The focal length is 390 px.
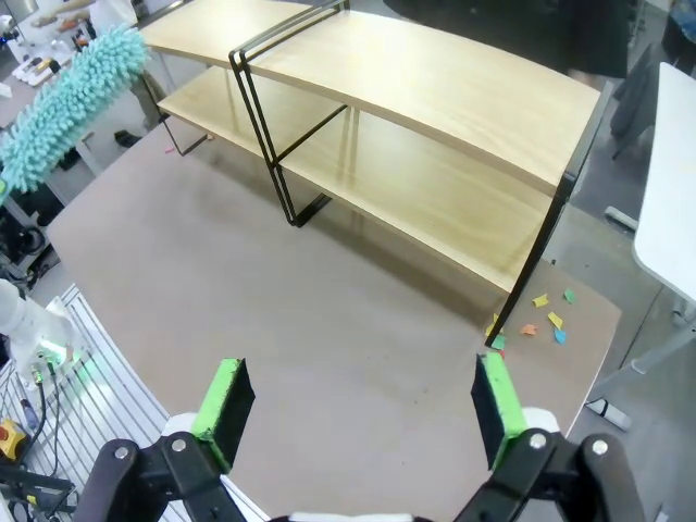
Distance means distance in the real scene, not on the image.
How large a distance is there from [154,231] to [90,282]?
185 mm

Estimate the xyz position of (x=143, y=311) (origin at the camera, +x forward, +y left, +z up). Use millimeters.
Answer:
(666, 388, -81)

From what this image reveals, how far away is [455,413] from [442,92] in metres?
0.419

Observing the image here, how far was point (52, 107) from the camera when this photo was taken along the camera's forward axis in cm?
40.2

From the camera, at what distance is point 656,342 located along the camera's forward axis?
1323mm

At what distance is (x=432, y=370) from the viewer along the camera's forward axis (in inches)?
21.96

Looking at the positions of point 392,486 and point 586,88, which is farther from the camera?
point 392,486

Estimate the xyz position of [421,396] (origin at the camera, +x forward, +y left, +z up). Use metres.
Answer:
(0.539, -0.105, -0.185)

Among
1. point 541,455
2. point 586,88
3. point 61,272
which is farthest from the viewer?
point 61,272

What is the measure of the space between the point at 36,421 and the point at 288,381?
72.0cm

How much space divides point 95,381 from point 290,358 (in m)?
0.538

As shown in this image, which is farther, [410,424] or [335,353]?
[335,353]

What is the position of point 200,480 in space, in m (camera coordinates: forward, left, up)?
(0.079, 0.035, -0.050)

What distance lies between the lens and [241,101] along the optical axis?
27.69 inches

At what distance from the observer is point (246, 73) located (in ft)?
1.472

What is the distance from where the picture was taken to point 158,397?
576 mm

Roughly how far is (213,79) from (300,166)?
1.300 feet

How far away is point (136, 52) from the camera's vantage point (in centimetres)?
42.4

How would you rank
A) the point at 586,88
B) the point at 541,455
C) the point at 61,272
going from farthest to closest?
the point at 61,272 → the point at 586,88 → the point at 541,455

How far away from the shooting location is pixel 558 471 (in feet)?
0.255

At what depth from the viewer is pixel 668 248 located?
0.609m

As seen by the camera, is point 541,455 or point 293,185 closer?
point 541,455

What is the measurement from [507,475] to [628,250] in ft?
6.568
